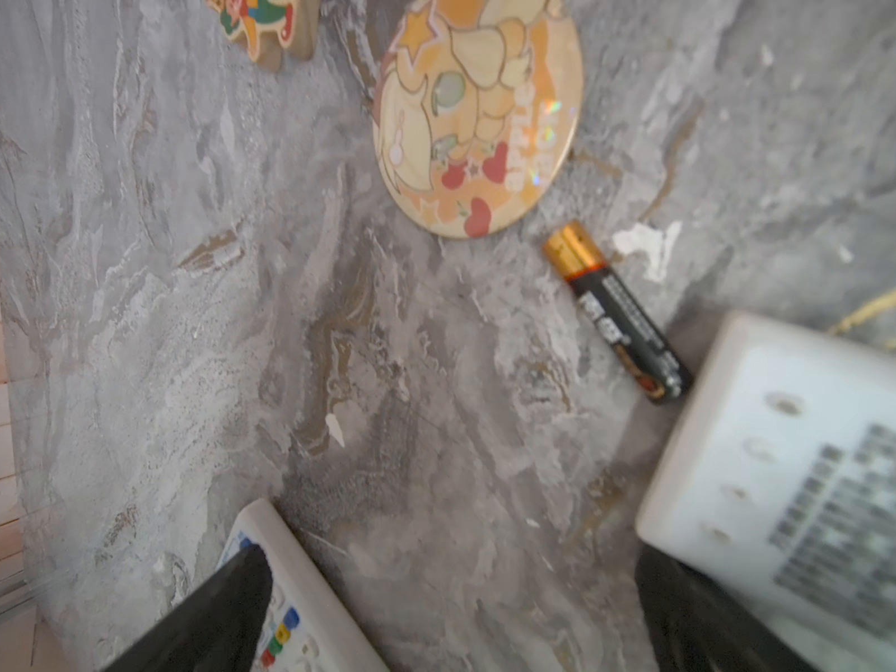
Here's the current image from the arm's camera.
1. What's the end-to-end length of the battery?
Approximately 4.3 cm
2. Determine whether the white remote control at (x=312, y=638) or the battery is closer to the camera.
The battery
